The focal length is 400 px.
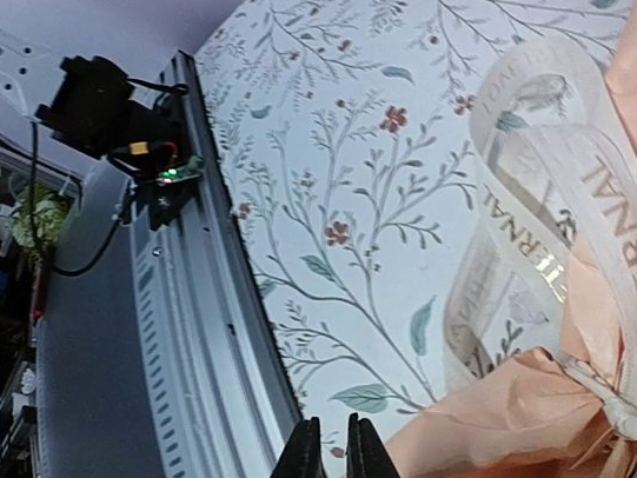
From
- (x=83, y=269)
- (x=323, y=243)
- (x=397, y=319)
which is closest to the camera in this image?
(x=397, y=319)

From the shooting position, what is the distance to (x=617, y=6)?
155mm

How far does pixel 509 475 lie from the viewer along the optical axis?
0.326ft

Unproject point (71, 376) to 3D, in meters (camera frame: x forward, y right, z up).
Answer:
(0.423, -0.314, -0.175)

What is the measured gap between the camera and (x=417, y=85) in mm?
229

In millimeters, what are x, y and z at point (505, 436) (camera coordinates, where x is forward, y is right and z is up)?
(103, 56, -60)

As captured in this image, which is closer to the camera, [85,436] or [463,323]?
[463,323]

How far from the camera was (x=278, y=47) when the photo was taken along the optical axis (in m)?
0.348

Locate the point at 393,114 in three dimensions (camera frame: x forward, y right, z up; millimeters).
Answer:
(233, 46, 75)

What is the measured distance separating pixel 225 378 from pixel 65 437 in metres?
0.341

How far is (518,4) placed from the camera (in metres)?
0.198

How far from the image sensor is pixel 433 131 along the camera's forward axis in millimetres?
211

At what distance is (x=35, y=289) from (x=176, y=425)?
1.771ft

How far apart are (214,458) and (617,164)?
0.886 ft

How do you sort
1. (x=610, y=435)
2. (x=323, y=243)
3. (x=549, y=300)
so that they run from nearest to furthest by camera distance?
(x=610, y=435), (x=549, y=300), (x=323, y=243)

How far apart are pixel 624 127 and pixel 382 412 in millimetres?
161

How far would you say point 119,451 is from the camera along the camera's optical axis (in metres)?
0.307

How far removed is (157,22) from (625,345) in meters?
0.620

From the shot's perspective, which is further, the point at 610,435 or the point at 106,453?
the point at 106,453

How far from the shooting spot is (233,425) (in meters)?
0.232

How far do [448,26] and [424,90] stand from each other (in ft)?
0.176

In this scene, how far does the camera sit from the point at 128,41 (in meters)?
0.495

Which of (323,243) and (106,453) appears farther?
(106,453)
